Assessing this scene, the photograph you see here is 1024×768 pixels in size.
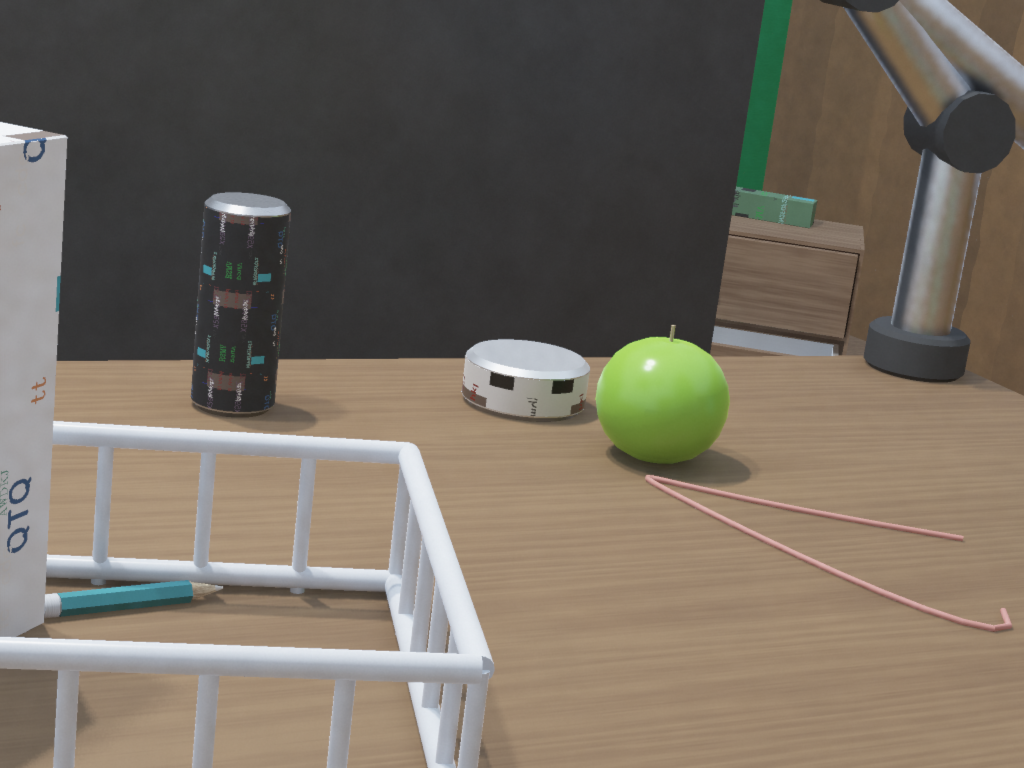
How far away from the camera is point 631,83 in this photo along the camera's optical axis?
169.0cm

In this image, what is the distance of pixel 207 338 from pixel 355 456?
28.5cm

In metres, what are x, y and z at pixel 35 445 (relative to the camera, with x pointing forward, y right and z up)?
(0.744, -0.203, -0.026)

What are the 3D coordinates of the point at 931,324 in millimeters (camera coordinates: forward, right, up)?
(1388, 334, 47)

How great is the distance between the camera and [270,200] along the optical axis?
1084 millimetres

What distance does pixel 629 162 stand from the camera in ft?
5.626

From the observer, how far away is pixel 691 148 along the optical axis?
1.740m

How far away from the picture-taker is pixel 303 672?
60.0 centimetres

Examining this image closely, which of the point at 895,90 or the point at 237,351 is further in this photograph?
the point at 895,90

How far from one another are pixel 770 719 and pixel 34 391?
349 millimetres

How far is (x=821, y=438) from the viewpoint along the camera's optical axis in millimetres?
1202

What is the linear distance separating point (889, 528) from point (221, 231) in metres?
0.439

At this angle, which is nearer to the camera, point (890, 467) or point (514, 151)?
point (890, 467)

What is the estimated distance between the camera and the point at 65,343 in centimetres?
153.3

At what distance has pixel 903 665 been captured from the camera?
2.780 feet

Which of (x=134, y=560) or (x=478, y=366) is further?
(x=478, y=366)

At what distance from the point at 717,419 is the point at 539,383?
13.0cm
